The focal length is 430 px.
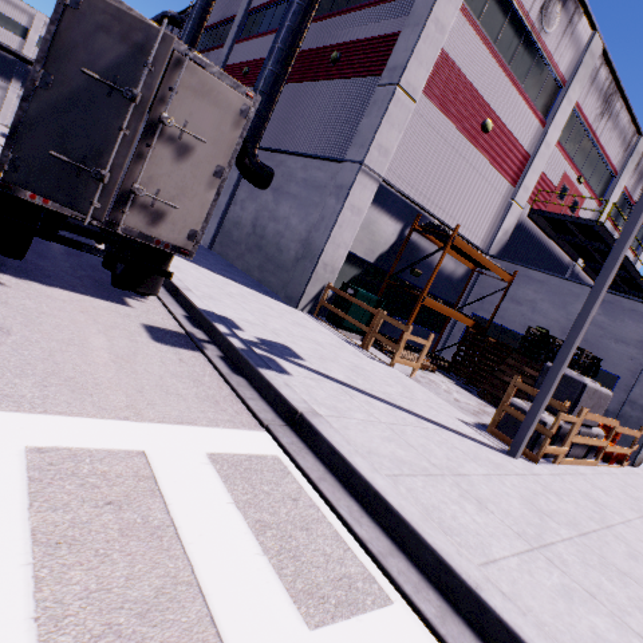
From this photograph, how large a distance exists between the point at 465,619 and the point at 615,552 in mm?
3441

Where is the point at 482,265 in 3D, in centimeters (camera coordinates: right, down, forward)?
(647, -222, 1665)

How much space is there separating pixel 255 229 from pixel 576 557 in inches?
593

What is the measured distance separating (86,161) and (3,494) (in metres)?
4.45

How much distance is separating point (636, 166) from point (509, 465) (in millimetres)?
24430

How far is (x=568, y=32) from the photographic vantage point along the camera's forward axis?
52.4 feet

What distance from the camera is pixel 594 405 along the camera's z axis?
30.5 feet

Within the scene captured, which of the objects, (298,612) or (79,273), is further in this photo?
(79,273)

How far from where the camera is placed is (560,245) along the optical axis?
2113 cm

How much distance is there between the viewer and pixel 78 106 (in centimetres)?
560

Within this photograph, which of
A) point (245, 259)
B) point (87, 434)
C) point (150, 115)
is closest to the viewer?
point (87, 434)

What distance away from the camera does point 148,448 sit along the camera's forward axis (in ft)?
12.5

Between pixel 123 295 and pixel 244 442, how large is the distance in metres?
4.61

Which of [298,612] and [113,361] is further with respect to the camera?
[113,361]

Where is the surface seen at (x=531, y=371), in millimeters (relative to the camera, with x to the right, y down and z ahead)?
(6663, 1586, 13194)

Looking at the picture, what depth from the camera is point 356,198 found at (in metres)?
13.2

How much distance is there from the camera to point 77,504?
292 centimetres

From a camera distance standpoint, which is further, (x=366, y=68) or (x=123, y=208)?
(x=366, y=68)

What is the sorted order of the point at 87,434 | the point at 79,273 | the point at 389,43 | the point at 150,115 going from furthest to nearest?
the point at 389,43 → the point at 79,273 → the point at 150,115 → the point at 87,434

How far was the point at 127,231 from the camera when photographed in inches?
263

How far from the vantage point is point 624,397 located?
13204mm

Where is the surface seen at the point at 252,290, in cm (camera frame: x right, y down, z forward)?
(-210, -99, 1344)

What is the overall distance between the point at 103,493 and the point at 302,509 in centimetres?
162
